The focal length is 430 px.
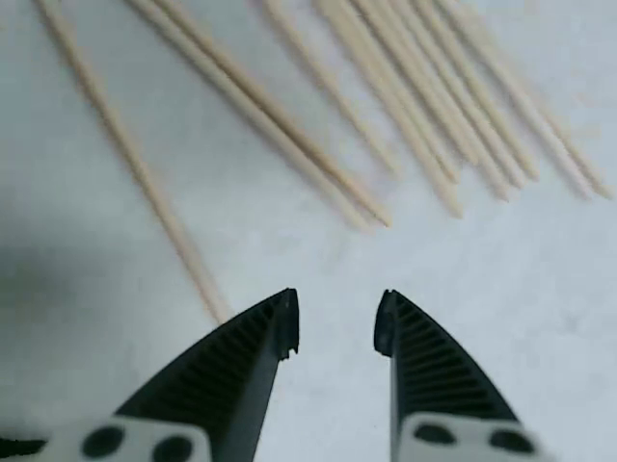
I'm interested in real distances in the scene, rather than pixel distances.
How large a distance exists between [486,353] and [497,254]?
0.160 ft

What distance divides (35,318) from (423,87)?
0.603 ft

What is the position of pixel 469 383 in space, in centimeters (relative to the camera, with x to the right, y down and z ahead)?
(3.2, 3.2, 9.0)

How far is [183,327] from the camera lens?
17.8 centimetres

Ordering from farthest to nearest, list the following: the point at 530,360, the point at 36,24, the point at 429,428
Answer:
the point at 530,360
the point at 36,24
the point at 429,428

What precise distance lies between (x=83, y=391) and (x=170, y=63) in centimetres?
13.3

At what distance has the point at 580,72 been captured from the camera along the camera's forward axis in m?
0.21

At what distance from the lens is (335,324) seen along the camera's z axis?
193 mm

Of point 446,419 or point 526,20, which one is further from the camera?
point 526,20

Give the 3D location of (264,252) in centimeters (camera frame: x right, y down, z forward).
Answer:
(-2.2, 0.9, 18.3)

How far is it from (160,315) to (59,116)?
8.4 cm

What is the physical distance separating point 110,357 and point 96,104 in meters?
0.10

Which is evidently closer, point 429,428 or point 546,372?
point 429,428

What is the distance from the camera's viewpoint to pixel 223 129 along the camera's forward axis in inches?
6.89

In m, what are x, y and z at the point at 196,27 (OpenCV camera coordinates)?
(-0.047, -0.079, 0.170)

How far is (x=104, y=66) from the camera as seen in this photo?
163mm

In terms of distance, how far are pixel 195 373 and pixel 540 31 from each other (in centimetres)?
21.2

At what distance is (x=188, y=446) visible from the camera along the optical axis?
0.241 feet

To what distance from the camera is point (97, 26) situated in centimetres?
16.1

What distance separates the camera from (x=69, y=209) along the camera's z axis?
6.46 inches

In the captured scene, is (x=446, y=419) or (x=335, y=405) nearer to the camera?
(x=446, y=419)

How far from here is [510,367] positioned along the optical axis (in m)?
0.22

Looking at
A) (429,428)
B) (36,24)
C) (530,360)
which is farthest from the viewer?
(530,360)
